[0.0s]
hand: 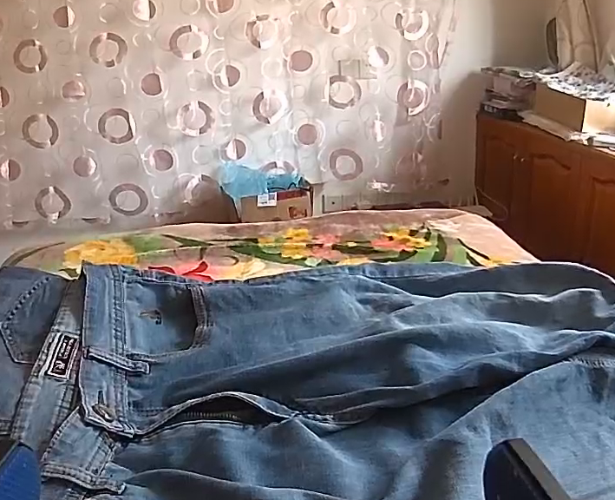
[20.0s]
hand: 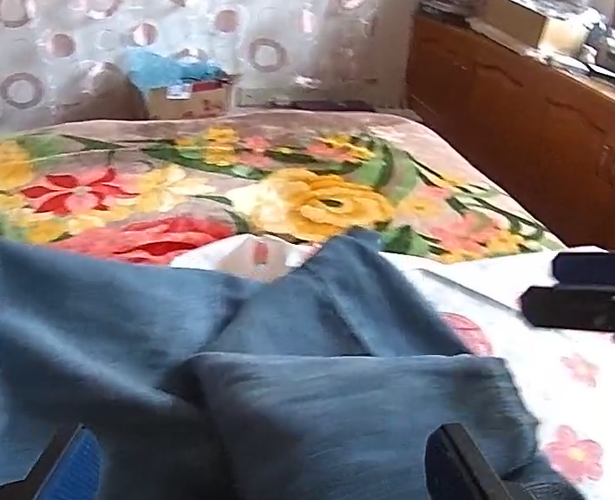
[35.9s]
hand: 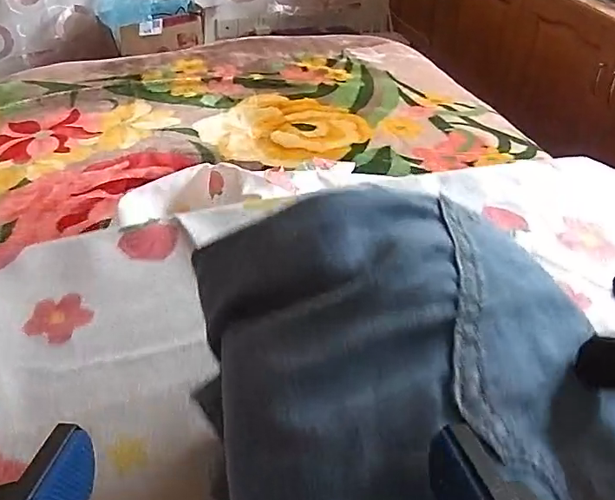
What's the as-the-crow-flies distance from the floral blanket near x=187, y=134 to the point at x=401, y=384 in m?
In the real scene, the floral blanket near x=187, y=134 and the point at x=401, y=384 are separated by 0.90 meters, point to point.

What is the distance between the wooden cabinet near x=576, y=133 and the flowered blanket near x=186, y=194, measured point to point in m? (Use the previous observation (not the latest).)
The flowered blanket near x=186, y=194 lies at a distance from the wooden cabinet near x=576, y=133 of about 1.22 meters.

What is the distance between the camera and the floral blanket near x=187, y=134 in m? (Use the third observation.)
Along the camera's viewing axis, the floral blanket near x=187, y=134 is 0.96 meters out.

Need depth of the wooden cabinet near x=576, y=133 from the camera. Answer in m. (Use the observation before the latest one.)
In camera coordinates, the wooden cabinet near x=576, y=133 has a depth of 1.52 meters.

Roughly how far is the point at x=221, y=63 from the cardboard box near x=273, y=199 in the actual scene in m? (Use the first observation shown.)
The estimated distance from the cardboard box near x=273, y=199 to the point at x=221, y=63 is 0.60 meters.

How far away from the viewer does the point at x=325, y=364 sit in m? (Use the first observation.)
In camera coordinates, the point at x=325, y=364 has a depth of 0.42 meters.

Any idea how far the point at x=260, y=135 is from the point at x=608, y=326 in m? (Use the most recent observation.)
Straight-line distance, the point at x=260, y=135 to the point at x=608, y=326: 0.78 meters.

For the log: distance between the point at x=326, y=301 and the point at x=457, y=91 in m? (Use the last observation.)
The real-world distance between the point at x=326, y=301 and the point at x=457, y=91 is approximately 1.25 meters.

